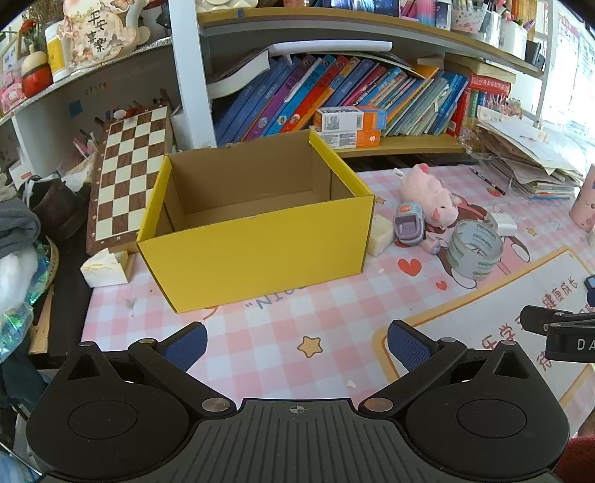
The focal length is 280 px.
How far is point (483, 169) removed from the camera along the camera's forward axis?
0.582 meters

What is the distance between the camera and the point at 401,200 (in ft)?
1.551

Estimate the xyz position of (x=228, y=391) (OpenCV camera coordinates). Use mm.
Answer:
(-69, 134, 247)

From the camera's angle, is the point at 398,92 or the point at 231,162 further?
the point at 398,92

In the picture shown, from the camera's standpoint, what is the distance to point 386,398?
63mm

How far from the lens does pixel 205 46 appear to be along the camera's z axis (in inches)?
19.93

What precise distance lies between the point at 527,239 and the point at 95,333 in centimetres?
72.4

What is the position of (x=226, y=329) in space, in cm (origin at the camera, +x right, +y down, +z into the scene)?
(-8.1, 8.2, 29.9)

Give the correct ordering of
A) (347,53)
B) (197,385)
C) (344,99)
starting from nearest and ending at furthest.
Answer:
1. (197,385)
2. (347,53)
3. (344,99)

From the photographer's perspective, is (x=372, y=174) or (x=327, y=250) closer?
(x=327, y=250)

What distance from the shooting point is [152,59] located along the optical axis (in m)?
0.494

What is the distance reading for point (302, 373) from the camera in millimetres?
261

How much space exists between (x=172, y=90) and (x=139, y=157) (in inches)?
12.19

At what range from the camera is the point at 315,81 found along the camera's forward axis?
0.476 metres

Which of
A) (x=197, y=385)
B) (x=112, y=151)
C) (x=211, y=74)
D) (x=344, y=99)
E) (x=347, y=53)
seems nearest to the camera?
(x=197, y=385)

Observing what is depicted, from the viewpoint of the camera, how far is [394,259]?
369 mm

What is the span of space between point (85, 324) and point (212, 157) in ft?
1.036

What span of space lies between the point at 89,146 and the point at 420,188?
71.4 cm

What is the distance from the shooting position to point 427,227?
0.418 metres

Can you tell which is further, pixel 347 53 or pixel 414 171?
pixel 347 53

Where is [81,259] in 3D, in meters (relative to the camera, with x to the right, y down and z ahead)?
(-0.336, 0.005, 0.335)

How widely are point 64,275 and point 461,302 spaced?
1.870ft

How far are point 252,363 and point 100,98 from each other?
0.756 m
